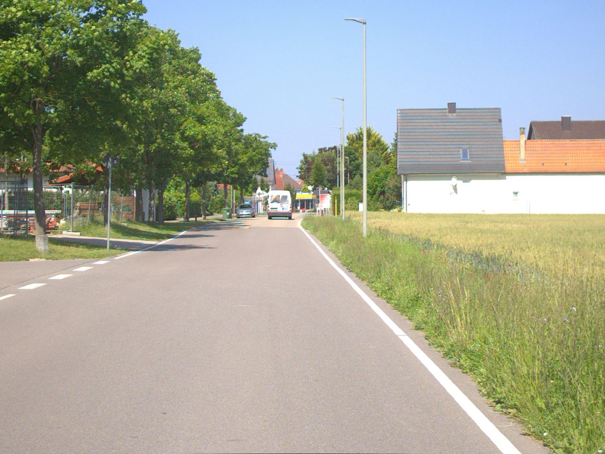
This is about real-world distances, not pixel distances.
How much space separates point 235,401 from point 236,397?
25cm

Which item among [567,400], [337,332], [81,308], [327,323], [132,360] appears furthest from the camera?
[81,308]

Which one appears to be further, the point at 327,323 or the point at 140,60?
the point at 140,60

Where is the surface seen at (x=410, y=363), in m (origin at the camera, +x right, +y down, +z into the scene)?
(1.03, 1.28, 12.26)

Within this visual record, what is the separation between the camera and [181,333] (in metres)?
14.8

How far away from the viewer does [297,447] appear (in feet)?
26.6

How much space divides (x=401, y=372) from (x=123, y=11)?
2613 centimetres

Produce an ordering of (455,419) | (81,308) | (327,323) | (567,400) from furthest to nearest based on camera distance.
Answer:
(81,308), (327,323), (455,419), (567,400)

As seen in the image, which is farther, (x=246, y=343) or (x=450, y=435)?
(x=246, y=343)

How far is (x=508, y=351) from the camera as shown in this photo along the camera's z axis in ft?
34.9

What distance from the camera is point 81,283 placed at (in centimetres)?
2352

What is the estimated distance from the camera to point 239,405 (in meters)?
9.67

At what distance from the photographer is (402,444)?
8.25m

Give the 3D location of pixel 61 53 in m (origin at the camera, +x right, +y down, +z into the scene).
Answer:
(-6.53, -4.66, 35.00)

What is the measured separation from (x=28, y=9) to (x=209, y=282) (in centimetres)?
1455

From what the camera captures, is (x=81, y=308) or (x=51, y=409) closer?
(x=51, y=409)

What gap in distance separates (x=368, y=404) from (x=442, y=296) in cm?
564

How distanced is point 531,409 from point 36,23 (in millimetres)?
28796

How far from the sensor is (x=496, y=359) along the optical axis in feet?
33.1

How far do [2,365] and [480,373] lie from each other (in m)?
4.34

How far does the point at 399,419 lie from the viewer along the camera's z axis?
915 cm

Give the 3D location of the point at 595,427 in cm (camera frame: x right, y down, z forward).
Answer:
(176, 120, 780)

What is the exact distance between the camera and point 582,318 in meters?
8.60
